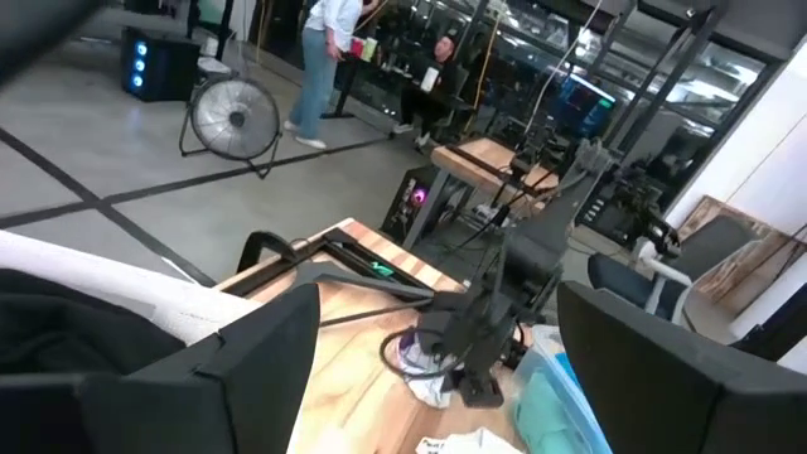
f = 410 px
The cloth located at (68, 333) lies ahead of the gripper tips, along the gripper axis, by 12.4 cm.
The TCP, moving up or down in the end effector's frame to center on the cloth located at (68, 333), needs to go 9.5 cm down.
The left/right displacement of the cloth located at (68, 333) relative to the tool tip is 22.8 cm to the left.
